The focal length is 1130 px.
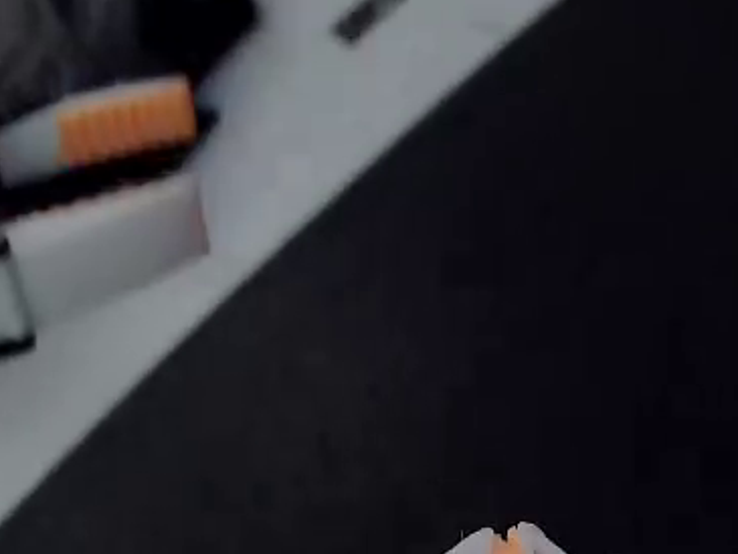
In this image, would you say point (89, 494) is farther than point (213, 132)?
No

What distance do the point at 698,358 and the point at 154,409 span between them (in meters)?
0.261

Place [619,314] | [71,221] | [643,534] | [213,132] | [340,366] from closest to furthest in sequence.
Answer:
[71,221], [643,534], [619,314], [340,366], [213,132]

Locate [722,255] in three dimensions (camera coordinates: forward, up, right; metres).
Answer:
(0.333, 0.008, 0.109)

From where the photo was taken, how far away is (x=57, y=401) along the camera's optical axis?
57.0 cm

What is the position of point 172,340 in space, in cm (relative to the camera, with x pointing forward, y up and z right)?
(52.9, -2.9, -9.5)

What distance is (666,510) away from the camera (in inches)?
11.40

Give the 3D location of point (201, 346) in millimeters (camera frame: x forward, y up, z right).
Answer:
(497, -30, -76)

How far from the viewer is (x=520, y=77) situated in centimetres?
47.4

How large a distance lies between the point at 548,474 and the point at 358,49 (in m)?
0.372

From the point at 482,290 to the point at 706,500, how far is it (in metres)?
0.134

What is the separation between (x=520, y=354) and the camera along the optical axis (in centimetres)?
36.3

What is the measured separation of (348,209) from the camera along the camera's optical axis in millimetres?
491

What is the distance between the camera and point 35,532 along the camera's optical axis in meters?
0.490

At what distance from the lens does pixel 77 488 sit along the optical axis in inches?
19.31

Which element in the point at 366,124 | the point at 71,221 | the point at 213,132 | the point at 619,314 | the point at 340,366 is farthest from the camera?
the point at 213,132

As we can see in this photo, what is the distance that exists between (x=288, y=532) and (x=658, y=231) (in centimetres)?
16.2

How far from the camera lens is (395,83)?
576 mm

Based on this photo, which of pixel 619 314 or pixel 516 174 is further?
pixel 516 174

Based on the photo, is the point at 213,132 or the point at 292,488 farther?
the point at 213,132

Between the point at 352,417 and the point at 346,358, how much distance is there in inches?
1.18

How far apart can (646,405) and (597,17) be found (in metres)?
0.216

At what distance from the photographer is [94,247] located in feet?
0.684
